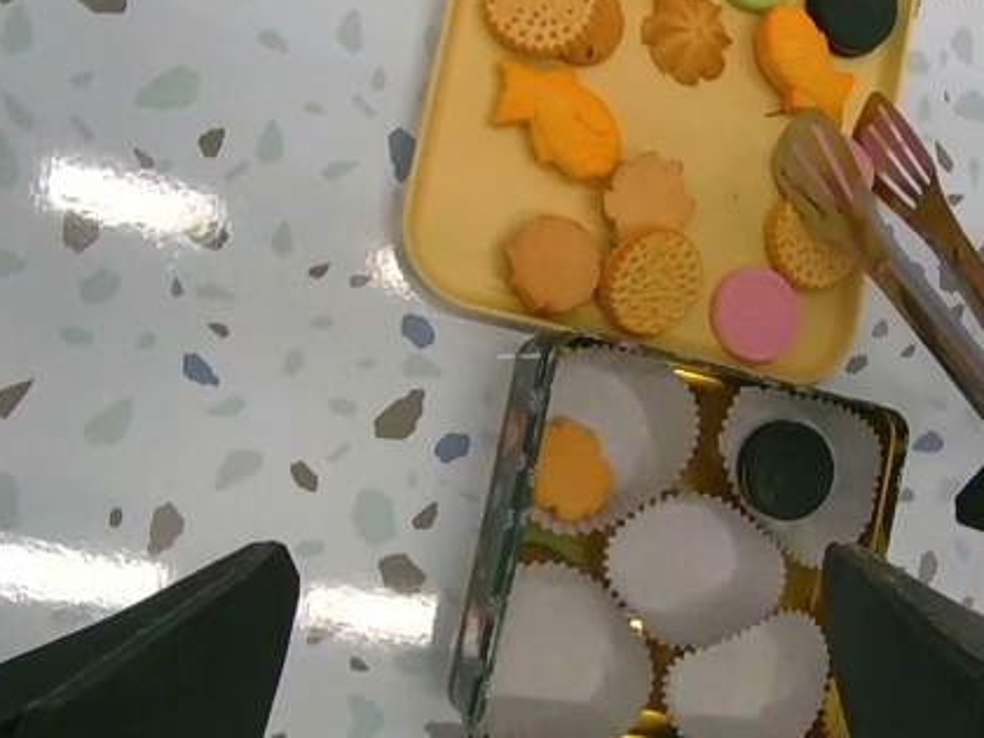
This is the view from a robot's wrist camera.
> Sorting detections by x ascending, would the pink cookie @ column 755, row 305 come after or before an object sitting exactly at the image centre?
[A] before
[B] after
[B] after
> If this photo were rotated a quarter turn clockwise, which part would the pink cookie @ column 755, row 305 end up in, top or bottom?
[A] top
[B] bottom
[B] bottom
